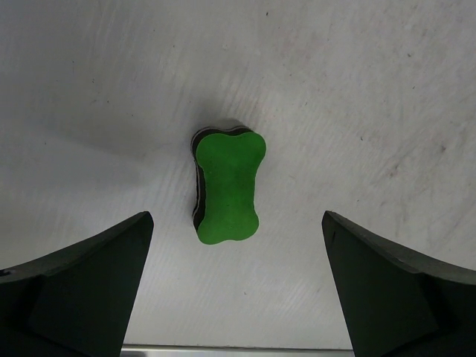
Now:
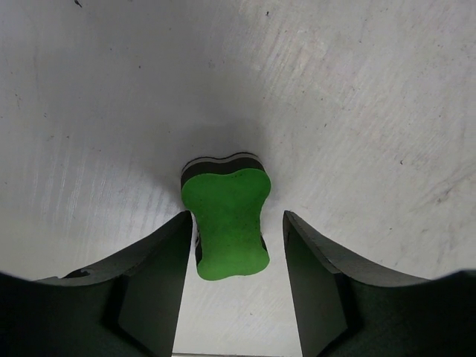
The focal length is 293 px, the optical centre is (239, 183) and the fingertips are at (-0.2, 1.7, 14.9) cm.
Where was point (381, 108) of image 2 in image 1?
[345, 91]
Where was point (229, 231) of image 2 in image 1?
[229, 190]
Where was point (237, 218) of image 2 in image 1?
[237, 177]
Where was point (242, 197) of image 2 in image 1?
[243, 157]
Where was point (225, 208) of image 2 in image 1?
[229, 166]
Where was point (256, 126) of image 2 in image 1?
[256, 101]
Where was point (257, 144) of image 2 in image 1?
[256, 117]
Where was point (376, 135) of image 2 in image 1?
[343, 114]
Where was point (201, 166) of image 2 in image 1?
[211, 130]
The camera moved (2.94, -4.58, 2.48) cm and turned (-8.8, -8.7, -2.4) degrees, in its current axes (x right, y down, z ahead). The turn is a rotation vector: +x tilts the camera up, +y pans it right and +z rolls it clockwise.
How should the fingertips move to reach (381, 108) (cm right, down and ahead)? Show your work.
In image 1: (345, 91)
Lens distortion: small
With the camera's turn undone = (345, 91) rotated by (8.8, 8.7, 2.4) degrees = (413, 36)
Parallax in y = 36 - 108 = -72 px
Pixels from centre = 36 - 183 = -147 px
Depth = (focal length * move down - pixels from centre * move ahead) / parallax = (293 * (-4.58) - (-147) * 2.48) / (-72) = (-1341.94 - (-364.56)) / (-72) = -977.38 / (-72) = 13.6 cm
Right of the camera = (x - centre x) * depth / focal length = (381 - 239) * 13.6 / 293 = 6.6 cm
Down from the camera = (y - centre y) * depth / focal length = (108 - 183) * 13.6 / 293 = -3.5 cm
From the fingertips = (right, down, depth) - fingertips = (6.6, -3.5, 13.6) - (-0.2, 1.7, 14.9) = (6.8, -5.2, -1.3) cm
Would the fingertips close on that exact spot? no
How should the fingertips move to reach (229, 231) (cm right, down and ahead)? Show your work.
In image 1: (229, 190)
Lens distortion: small
With the camera's turn undone = (229, 190) rotated by (8.8, 8.7, 2.4) degrees = (274, 145)
Parallax in y = 145 - 231 = -86 px
Pixels from centre = 145 - 183 = -38 px
Depth = (focal length * move down - pixels from centre * move ahead) / parallax = (293 * (-4.58) - (-38) * 2.48) / (-86) = (-1341.94 - (-94.24)) / (-86) = -1247.7 / (-86) = 14.5 cm
Right of the camera = (x - centre x) * depth / focal length = (229 - 239) * 14.5 / 293 = -0.5 cm
Down from the camera = (y - centre y) * depth / focal length = (231 - 183) * 14.5 / 293 = 2.4 cm
From the fingertips = (right, down, depth) - fingertips = (-0.5, 2.4, 14.5) - (-0.2, 1.7, 14.9) = (-0.3, 0.7, -0.4) cm
Would the fingertips close on that exact spot? yes
